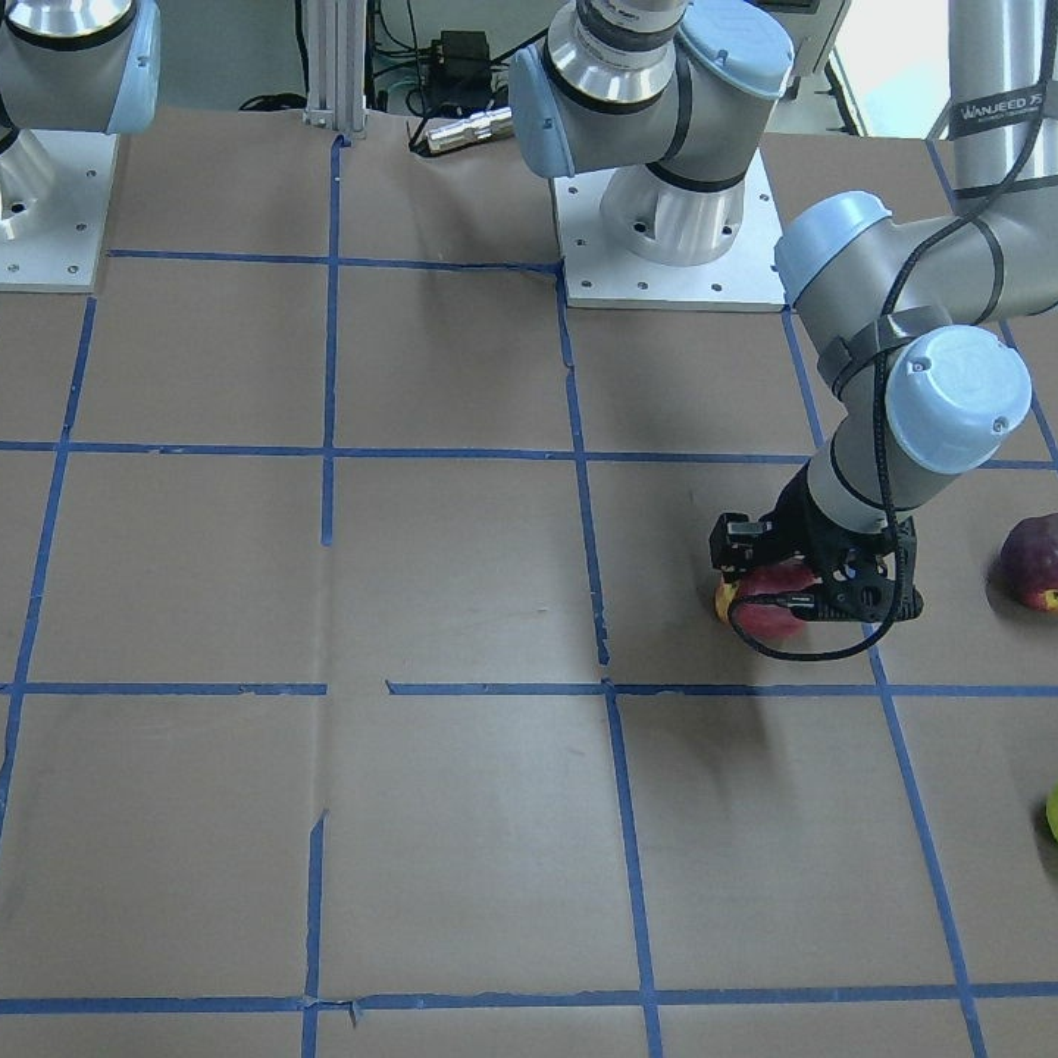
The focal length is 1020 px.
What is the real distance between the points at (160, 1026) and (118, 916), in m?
0.085
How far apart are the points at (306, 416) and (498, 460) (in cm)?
19.1
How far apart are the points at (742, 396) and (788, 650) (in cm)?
27.8
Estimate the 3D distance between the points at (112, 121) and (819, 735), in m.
0.833
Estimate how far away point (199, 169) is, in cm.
115.5
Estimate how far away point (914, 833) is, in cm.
81.1
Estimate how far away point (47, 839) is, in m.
0.784
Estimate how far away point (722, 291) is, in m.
1.082
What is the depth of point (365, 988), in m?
0.741
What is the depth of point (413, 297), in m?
1.075
